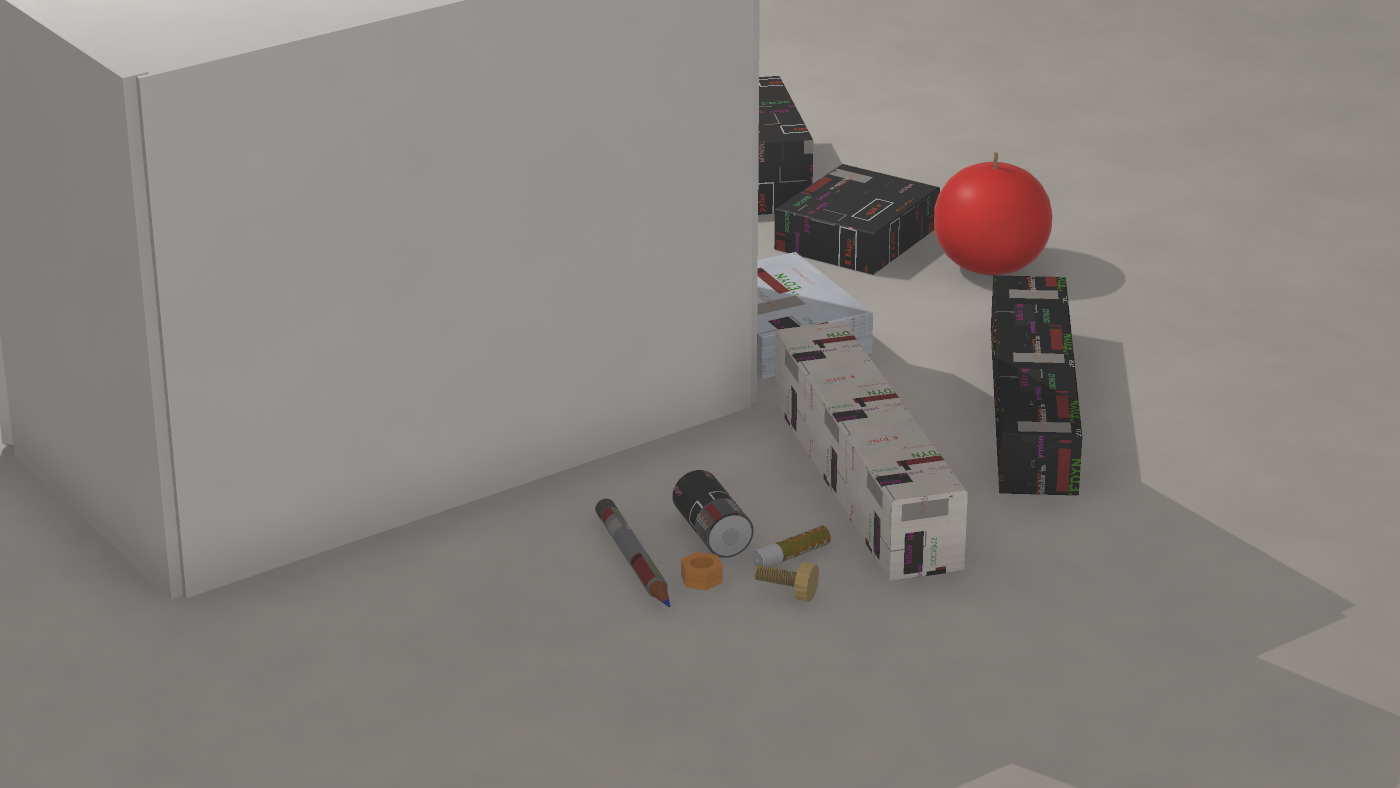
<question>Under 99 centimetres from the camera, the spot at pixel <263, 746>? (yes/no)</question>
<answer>no</answer>
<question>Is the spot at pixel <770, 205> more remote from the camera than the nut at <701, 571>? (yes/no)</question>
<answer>yes</answer>
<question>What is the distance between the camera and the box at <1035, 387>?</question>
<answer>~169 centimetres</answer>
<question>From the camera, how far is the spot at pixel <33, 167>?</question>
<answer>~156 centimetres</answer>
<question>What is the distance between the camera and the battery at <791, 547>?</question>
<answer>~159 centimetres</answer>
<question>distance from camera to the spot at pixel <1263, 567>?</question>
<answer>~159 centimetres</answer>
